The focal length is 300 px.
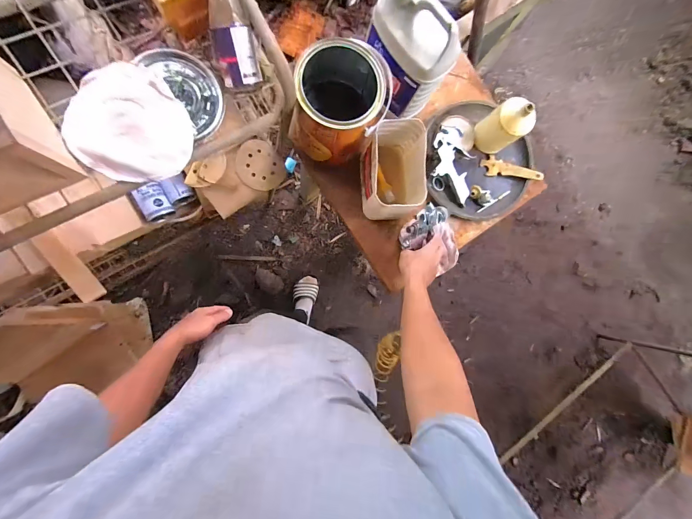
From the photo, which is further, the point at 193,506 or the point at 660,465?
the point at 660,465

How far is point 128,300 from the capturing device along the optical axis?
133.9 cm

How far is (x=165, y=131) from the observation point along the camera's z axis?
19.80 inches

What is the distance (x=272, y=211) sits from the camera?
1.472 meters

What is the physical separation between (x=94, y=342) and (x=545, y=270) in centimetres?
205.3

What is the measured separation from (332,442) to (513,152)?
80.5cm

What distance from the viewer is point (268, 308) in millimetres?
1398

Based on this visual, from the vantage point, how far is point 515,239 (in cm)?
163.8

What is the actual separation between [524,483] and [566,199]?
1.586m

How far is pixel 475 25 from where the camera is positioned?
2.636ft

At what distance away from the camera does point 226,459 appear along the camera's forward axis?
9.27 inches

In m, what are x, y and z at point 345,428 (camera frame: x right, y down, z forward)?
(0.000, 0.182, 0.326)

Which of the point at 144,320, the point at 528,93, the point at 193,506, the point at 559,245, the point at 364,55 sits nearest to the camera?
the point at 193,506

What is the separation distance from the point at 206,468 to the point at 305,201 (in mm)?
1355

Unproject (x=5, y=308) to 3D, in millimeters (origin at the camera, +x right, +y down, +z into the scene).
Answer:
(-1059, 151, 941)

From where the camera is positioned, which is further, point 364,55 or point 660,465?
point 660,465

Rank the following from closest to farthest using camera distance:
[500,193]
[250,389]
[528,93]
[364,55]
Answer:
[250,389] → [364,55] → [500,193] → [528,93]

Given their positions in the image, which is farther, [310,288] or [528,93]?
[528,93]

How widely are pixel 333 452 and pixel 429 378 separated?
181 millimetres

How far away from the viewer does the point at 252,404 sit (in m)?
0.315

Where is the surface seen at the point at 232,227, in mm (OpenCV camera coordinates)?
(-538, -150, 1428)

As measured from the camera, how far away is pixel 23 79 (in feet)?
1.532

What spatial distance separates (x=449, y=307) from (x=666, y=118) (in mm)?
1971
